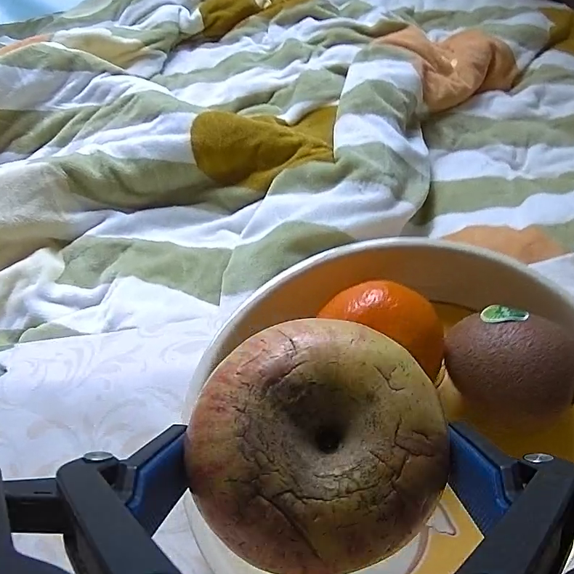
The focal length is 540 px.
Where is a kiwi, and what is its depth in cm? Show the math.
Position in the image: (514, 370)
Edges: (500, 424), (523, 311)
Size in the image = sqrt((523 - 500)^2 + (424 - 311)^2) = 115 px
Actual size: about 4.7 cm
Depth = focal length * actual size / size in the image = 540 * 4.7 / 115 = 22.1 cm
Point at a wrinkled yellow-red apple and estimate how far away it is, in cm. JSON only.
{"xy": [317, 450], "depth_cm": 11.5}
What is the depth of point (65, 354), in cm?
26.8
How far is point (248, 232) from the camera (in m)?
0.52
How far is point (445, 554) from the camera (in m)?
0.20
